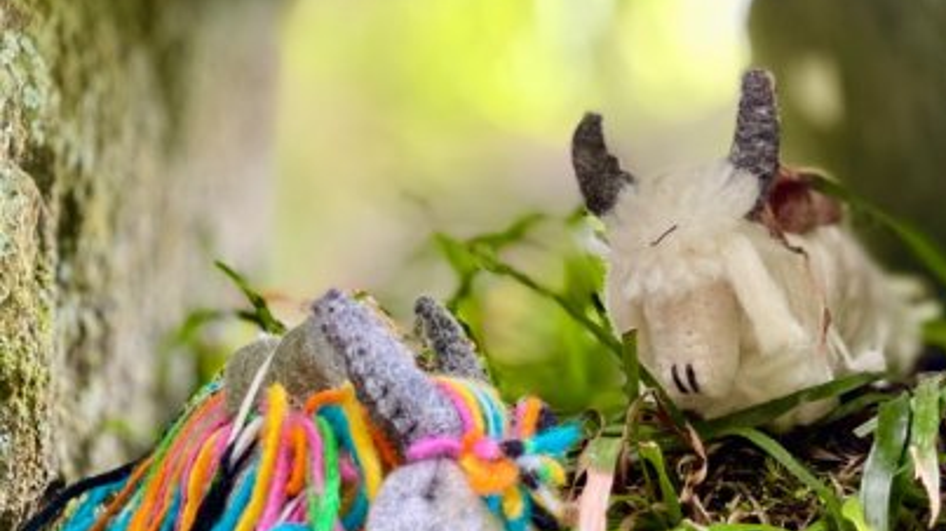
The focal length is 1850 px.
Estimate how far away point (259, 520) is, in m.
0.341
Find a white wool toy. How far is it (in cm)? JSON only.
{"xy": [742, 273], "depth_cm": 38.0}
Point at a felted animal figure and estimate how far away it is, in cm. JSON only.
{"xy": [313, 508], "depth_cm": 33.9}
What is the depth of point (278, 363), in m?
0.366
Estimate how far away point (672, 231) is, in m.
0.391
